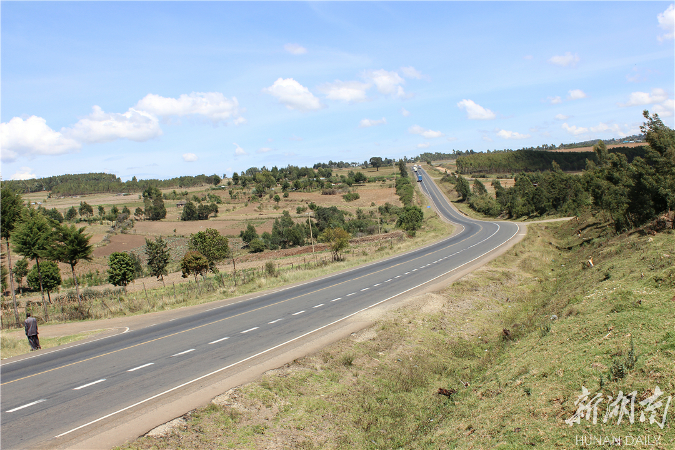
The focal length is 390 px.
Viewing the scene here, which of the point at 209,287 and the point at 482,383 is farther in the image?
the point at 209,287

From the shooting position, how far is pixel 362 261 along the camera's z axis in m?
40.2

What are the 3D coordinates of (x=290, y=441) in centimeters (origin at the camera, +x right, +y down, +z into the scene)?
(-101, 463, 834)

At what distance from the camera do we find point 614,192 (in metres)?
31.6

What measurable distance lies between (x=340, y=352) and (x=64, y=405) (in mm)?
7635

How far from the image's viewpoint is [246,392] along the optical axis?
32.4 ft

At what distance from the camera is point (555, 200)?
6831 centimetres

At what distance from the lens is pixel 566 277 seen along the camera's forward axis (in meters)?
23.0

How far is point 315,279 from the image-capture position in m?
31.8

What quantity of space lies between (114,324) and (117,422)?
46.6 feet

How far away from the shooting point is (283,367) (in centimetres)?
1165

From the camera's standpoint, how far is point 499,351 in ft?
43.1

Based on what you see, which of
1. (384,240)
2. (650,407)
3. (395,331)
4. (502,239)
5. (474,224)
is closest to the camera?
(650,407)

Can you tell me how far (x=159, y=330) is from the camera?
703 inches

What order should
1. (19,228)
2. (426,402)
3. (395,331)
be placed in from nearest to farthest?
(426,402)
(395,331)
(19,228)

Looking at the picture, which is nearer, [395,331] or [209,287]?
[395,331]

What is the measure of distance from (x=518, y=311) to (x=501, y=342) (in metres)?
5.44

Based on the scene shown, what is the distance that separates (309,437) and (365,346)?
5.37m

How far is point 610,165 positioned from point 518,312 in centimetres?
2979

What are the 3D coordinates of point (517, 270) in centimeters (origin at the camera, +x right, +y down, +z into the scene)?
(1328, 334, 2872)

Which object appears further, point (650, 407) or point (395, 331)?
point (395, 331)

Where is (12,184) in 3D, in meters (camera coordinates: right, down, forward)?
(-23.56, -2.92, 28.25)

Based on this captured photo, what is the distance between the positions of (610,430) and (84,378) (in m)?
13.1
